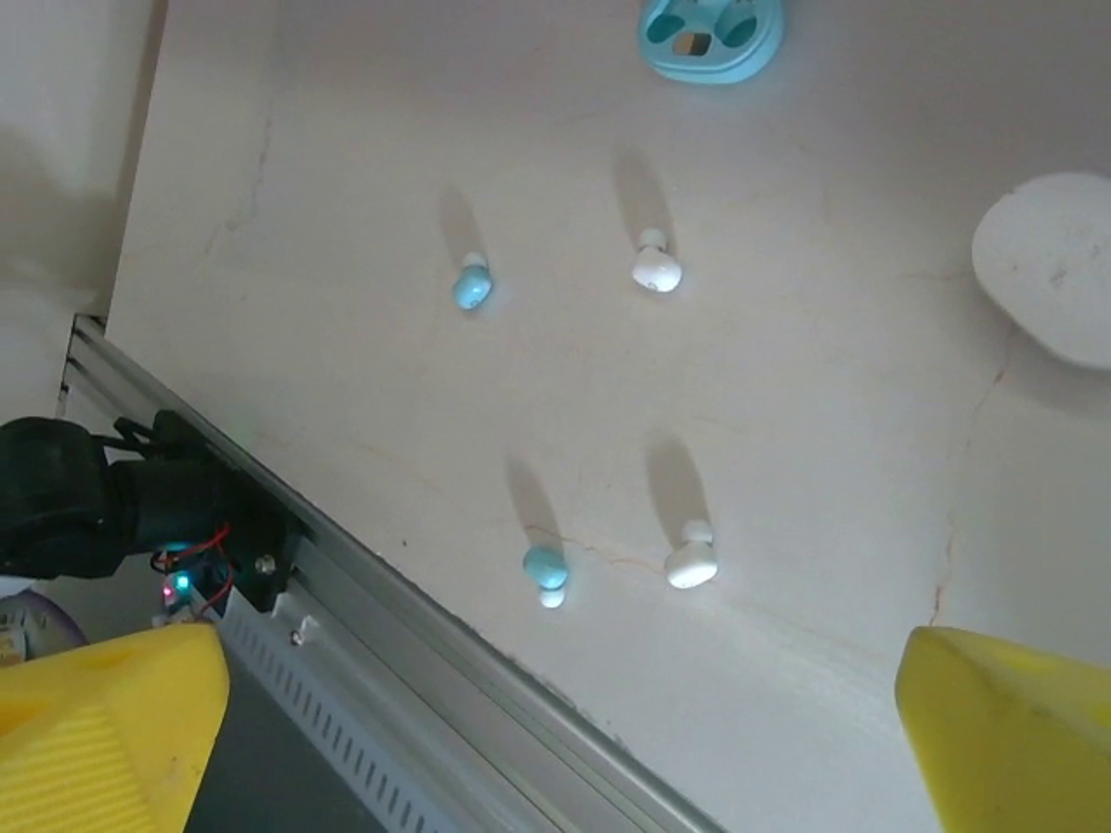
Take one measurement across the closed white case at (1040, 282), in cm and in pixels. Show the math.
True size ≈ 4.7 cm
Edge pixels: (1040, 177), (1040, 344)
Apparent size = 344 − 177 = 167 px
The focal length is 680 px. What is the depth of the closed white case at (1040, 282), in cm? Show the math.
Distance = focal length × true size ÷ apparent size = 680 × 4.7 ÷ 167 = 19.1 cm
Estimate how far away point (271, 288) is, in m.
0.459
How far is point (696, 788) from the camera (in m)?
0.269
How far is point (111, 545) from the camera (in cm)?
39.9
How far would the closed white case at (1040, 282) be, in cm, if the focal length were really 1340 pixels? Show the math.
Distance = focal length × true size ÷ apparent size = 1340 × 4.7 ÷ 167 = 37.7 cm
